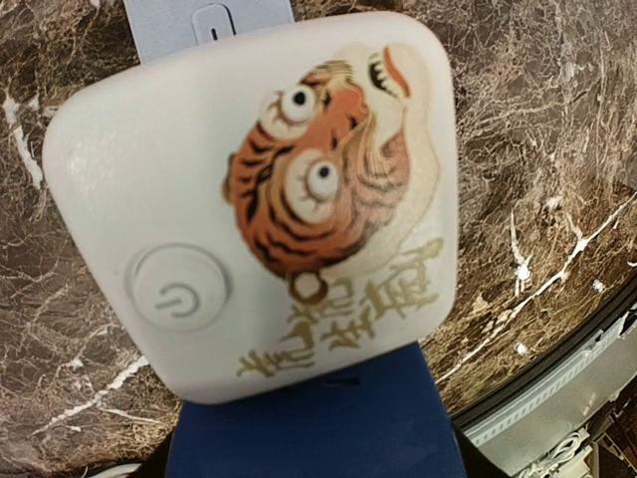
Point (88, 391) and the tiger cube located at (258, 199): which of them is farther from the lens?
point (88, 391)

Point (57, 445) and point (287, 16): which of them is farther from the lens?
point (57, 445)

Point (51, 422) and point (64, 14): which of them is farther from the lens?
point (51, 422)

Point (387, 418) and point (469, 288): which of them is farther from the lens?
point (469, 288)

